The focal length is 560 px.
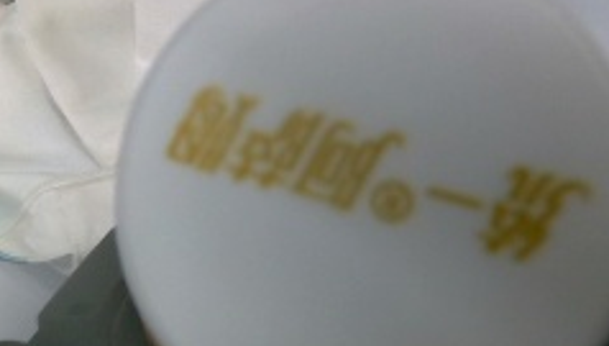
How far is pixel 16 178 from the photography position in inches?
8.38

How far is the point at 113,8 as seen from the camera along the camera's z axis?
25.5cm

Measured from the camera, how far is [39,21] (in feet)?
0.807

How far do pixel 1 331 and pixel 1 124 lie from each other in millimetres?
132

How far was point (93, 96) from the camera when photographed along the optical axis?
9.64 inches

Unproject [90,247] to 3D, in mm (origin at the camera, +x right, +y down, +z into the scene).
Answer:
(-77, 27, 197)

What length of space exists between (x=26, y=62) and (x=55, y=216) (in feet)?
0.260

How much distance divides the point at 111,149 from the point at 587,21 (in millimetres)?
248

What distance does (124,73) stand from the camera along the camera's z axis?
256mm

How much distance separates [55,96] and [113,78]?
0.027 meters

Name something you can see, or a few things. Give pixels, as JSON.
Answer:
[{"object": "white cap", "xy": [379, 208]}]

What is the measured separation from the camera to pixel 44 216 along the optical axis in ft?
0.669

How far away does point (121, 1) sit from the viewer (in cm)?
25.6

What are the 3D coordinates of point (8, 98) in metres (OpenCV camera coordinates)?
(-0.124, -0.031, 0.233)

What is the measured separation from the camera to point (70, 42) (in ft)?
0.814
